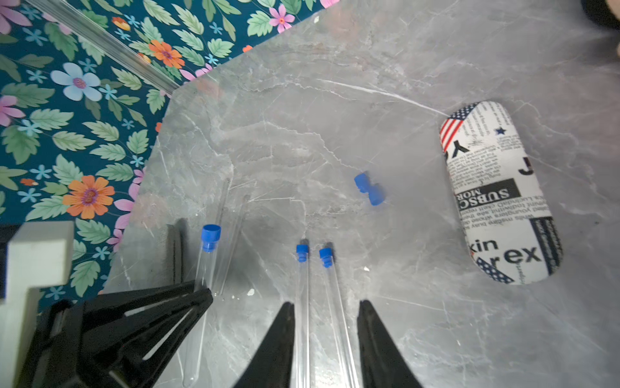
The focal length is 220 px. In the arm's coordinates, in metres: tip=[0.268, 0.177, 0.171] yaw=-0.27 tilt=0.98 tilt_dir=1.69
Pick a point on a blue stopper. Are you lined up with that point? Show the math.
Blue stopper: at (362, 181)
Where the gripper would land if lowered vertically: (397, 301)
Offset right in the picture ~ -0.023 m
Offset up in the picture ~ 0.127 m
Picture right, in the arm's axes = (cos(yaw), sin(yaw)) = (cos(-0.27), sin(-0.27)) = (0.964, -0.267)
Picture up, in the arm's axes = (-sin(yaw), cos(yaw)) = (0.267, 0.964)
Move = offset right * picture right + offset up * picture up = -0.023 * (0.964, -0.267) + 0.127 * (0.267, 0.964) = (0.012, 0.129) m
Goal = tip + move = (0.268, 0.177) + (0.012, 0.129) = (0.280, 0.306) m
Distance to move = sqrt(0.012**2 + 0.129**2) = 0.130 m
Lined up (within 0.02 m)? 0.130 >= 0.02, so no
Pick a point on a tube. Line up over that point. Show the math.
Tube: at (339, 322)
Where the gripper would land if lowered vertically: (397, 301)
Offset right in the picture ~ -0.067 m
Offset up in the picture ~ -0.022 m
Picture right, in the arm's axes = (cos(yaw), sin(yaw)) = (cos(-0.27), sin(-0.27)) = (0.964, -0.267)
Picture up, in the arm's axes = (-sin(yaw), cos(yaw)) = (0.267, 0.964)
Move = offset right * picture right + offset up * picture up = -0.067 * (0.964, -0.267) + (-0.022) * (0.267, 0.964) = (-0.070, -0.003) m
Goal = tip + move = (0.268, 0.177) + (-0.070, -0.003) = (0.198, 0.174) m
Distance to move = sqrt((-0.070)**2 + (-0.003)**2) = 0.070 m
Lined up before moving (within 0.02 m)? 0.070 >= 0.02, so no
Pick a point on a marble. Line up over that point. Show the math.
Marble: at (334, 102)
Where the gripper would land if lowered vertically: (397, 301)
Offset right in the picture ~ -0.063 m
Offset up in the picture ~ 0.271 m
Picture right, in the arm's axes = (cos(yaw), sin(yaw)) = (cos(-0.27), sin(-0.27)) = (0.964, -0.267)
Picture up, in the arm's axes = (-sin(yaw), cos(yaw)) = (0.267, 0.964)
Move = offset right * picture right + offset up * picture up = -0.063 * (0.964, -0.267) + 0.271 * (0.267, 0.964) = (0.012, 0.278) m
Goal = tip + move = (0.268, 0.177) + (0.012, 0.278) = (0.280, 0.455) m
Distance to move = sqrt(0.012**2 + 0.278**2) = 0.278 m
Lined up before moving (within 0.02 m)? 0.278 >= 0.02, so no
